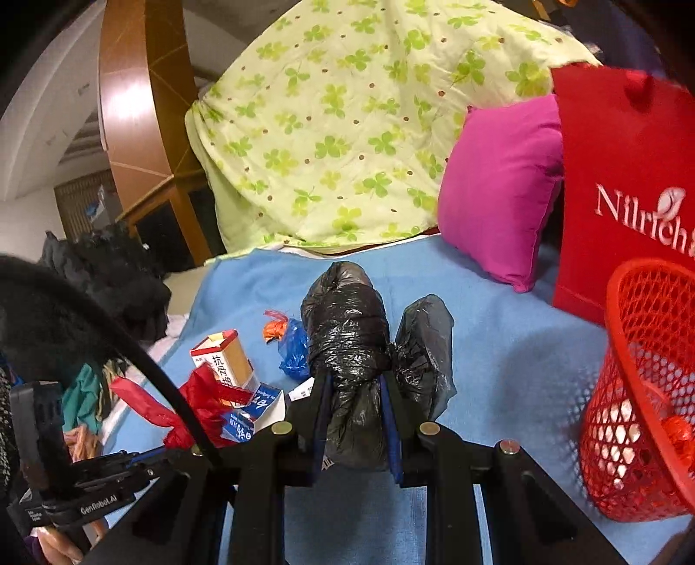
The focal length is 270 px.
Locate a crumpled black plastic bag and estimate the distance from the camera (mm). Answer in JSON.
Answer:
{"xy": [348, 330], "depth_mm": 119}

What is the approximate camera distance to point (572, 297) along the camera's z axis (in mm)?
266

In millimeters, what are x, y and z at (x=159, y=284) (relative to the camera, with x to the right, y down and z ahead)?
(-590, -60, 657)

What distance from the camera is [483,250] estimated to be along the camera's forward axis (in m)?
0.412

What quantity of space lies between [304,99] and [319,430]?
105.7 cm

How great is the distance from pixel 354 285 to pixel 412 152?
2.803ft

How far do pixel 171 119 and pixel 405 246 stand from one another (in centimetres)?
106.2

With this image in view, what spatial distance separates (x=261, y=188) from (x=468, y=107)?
71.2cm

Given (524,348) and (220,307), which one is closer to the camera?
(524,348)

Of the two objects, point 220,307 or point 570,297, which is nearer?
point 570,297

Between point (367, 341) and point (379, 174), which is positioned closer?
point (367, 341)

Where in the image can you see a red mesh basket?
(643, 391)

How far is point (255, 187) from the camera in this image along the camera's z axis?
2.699ft

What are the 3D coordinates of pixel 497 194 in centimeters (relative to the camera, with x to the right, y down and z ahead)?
(23.1, -17.2, 34.7)

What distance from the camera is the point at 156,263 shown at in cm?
77.3

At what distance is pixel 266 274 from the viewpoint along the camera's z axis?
0.638 m

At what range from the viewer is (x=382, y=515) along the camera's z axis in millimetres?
161

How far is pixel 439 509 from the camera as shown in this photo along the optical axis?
0.142 feet

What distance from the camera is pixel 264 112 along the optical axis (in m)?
0.778
